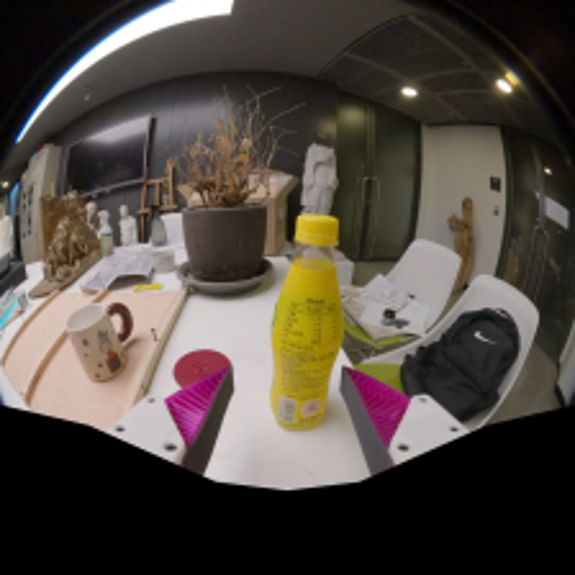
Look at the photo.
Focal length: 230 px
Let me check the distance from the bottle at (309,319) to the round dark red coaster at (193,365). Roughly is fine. Around 9 inches
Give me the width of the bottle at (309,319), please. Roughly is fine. Around 2 inches
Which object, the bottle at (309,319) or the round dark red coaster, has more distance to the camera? The round dark red coaster
